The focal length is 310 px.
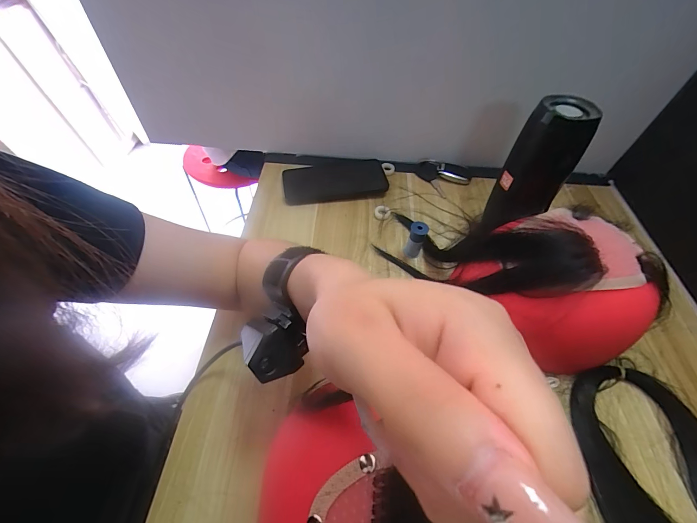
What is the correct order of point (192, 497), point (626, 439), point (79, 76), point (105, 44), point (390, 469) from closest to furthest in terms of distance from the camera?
1. point (390, 469)
2. point (192, 497)
3. point (626, 439)
4. point (105, 44)
5. point (79, 76)

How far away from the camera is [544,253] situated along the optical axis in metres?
0.29

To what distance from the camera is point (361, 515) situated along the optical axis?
166 mm

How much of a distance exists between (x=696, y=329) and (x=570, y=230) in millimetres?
256

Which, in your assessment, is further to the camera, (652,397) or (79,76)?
(79,76)

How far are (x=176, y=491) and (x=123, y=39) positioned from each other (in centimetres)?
53.8

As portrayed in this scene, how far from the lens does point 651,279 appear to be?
0.28m

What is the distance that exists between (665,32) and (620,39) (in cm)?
6.2

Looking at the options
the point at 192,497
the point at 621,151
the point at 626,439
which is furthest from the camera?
the point at 621,151

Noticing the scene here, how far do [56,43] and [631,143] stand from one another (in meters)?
2.20

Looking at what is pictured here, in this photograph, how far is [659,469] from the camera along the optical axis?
0.950ft

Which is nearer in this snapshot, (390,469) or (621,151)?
(390,469)

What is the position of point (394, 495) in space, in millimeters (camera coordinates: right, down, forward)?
(24, 124, 167)

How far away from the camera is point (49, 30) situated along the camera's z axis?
4.611ft

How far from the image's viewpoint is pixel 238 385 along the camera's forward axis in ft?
1.04

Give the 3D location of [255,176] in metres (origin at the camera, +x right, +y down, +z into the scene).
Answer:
(-0.276, -0.254, 0.930)

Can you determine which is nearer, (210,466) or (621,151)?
(210,466)

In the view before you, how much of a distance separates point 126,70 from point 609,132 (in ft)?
2.38

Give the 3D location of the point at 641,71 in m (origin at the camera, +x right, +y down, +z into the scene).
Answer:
(0.373, -0.242, 0.398)

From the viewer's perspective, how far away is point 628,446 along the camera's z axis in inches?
11.81

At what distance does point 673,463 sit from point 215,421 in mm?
433

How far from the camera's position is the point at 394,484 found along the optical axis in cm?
17.0

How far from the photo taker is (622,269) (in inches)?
10.91
